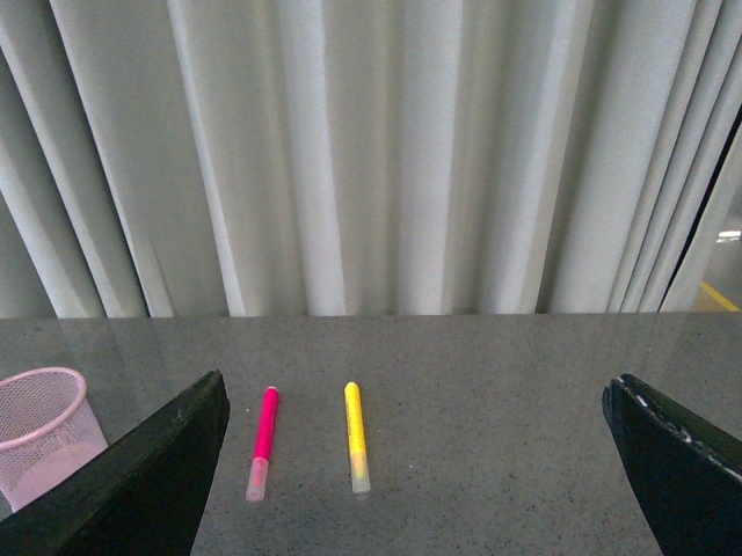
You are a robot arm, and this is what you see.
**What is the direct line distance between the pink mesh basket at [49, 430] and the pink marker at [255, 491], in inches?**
6.7 inches

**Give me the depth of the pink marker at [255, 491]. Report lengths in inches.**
16.1 inches

